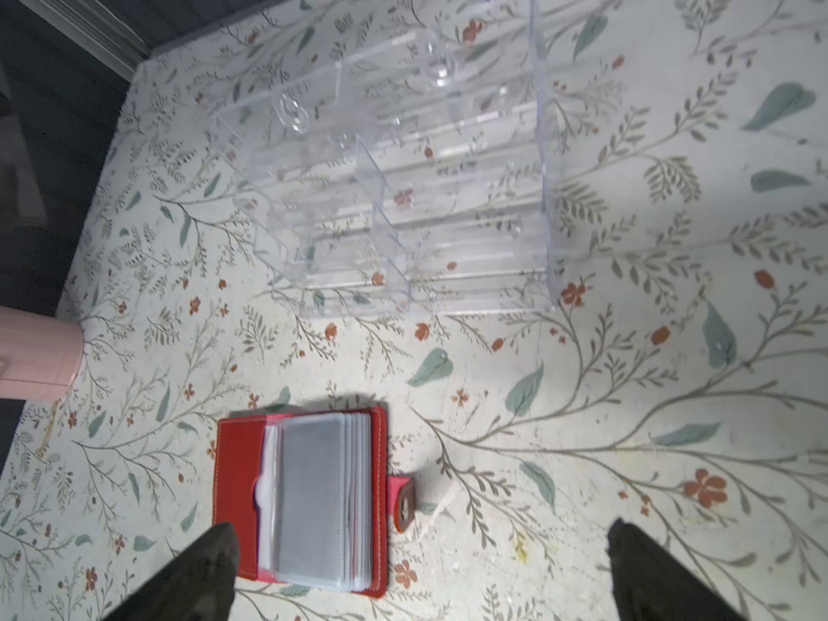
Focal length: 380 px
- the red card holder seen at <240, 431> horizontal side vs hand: left
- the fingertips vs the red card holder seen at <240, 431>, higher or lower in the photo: lower
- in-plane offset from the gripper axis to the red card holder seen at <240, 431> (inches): 5.9 left and 4.3 down
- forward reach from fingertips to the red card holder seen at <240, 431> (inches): 6.6
